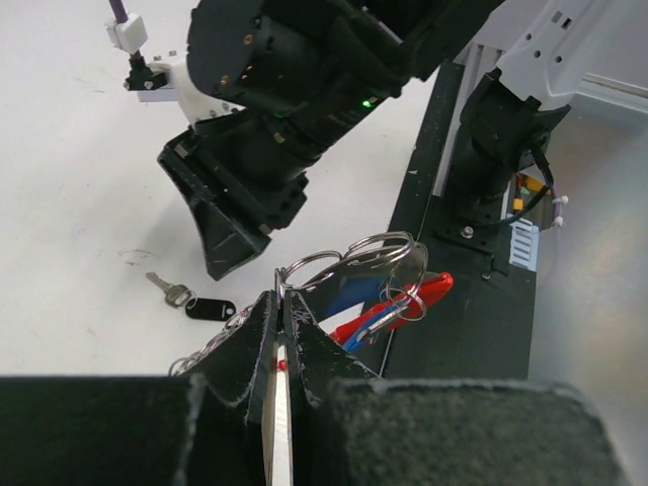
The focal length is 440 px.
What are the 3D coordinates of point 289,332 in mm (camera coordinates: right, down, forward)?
(-9, 22, 105)

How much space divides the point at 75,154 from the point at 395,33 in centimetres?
41.9

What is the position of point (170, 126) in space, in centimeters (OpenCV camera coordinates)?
(-19.3, -14.7, 53.8)

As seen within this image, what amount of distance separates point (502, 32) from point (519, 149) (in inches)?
13.84

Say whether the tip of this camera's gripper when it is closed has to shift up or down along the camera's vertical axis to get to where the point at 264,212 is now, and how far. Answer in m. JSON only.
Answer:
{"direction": "up", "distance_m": 0.041}

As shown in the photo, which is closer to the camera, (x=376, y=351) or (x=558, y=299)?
(x=376, y=351)

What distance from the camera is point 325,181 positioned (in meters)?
0.523

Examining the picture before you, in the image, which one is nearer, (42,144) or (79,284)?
(79,284)

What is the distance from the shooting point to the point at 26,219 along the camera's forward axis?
1.440ft

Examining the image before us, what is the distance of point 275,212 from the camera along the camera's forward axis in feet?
1.021

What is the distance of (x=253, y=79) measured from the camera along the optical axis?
229mm

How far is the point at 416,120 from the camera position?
0.602m

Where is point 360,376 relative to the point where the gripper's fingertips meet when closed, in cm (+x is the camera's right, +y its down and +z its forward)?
(2.0, 0.4, -6.9)

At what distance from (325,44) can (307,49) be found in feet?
0.035

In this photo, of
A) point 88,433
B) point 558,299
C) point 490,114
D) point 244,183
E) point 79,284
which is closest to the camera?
point 88,433

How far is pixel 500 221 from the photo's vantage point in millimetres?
510

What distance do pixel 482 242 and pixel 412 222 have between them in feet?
0.255

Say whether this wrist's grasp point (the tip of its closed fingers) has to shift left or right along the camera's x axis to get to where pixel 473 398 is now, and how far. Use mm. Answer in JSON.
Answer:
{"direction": "right", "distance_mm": 25}

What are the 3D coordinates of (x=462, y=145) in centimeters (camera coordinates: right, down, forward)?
(16.2, -11.5, 53.2)

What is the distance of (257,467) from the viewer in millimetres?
59

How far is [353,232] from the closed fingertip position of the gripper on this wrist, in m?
0.344

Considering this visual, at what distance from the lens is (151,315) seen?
0.403 metres

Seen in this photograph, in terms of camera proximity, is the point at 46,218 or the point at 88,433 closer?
the point at 88,433

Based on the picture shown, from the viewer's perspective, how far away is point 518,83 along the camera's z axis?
0.410m

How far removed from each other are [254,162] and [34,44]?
0.521m

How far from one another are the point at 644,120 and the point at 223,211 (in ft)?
2.143

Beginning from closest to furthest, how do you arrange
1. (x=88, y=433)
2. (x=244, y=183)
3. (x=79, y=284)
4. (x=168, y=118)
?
(x=88, y=433) < (x=244, y=183) < (x=79, y=284) < (x=168, y=118)
